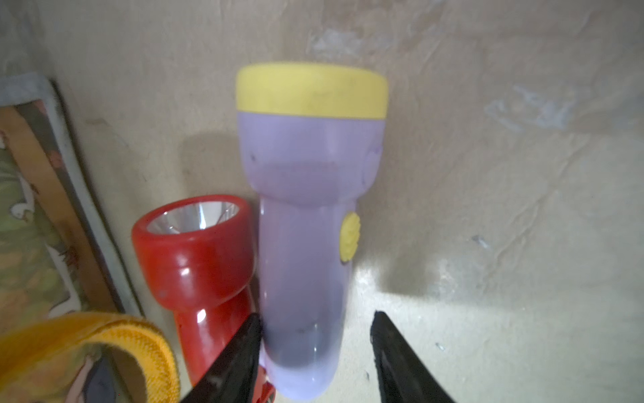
Find the gripper displacement, left-right and up-down in the camera view, that aligns it with the stubby red plastic flashlight. Report lengths in centimeters. No need to be exact. Don't use digits. Left: five centimetres, up: four centimetres
In order to align with the yellow handle at (50, 342), should the arm translate left or right? Left
